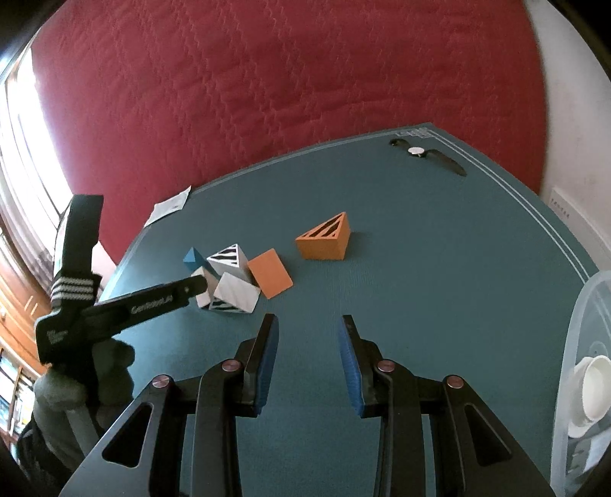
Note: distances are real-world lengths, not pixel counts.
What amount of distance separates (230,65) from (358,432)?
24.44 inches

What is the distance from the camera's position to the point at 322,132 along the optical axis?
1.585ft

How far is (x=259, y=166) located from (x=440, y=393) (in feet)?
1.762

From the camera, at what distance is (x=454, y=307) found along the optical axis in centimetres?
15.6

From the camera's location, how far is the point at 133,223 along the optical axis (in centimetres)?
62.0

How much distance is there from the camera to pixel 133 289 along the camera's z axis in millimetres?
317

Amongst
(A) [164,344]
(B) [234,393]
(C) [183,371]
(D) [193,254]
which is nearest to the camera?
(B) [234,393]

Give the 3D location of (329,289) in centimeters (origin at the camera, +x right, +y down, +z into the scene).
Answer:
(2.0, 2.6, 20.8)

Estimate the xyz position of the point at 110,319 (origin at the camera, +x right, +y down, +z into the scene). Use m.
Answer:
(-0.116, 0.035, 0.100)

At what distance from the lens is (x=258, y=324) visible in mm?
203

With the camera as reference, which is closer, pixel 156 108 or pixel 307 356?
pixel 307 356

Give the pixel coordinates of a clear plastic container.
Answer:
(567, 395)

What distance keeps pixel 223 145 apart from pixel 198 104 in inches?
4.89

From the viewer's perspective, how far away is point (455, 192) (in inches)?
9.90

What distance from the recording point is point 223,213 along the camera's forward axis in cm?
38.6

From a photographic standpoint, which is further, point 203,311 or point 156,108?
point 156,108

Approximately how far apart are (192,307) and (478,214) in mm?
343

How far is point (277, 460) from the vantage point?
11.4 cm
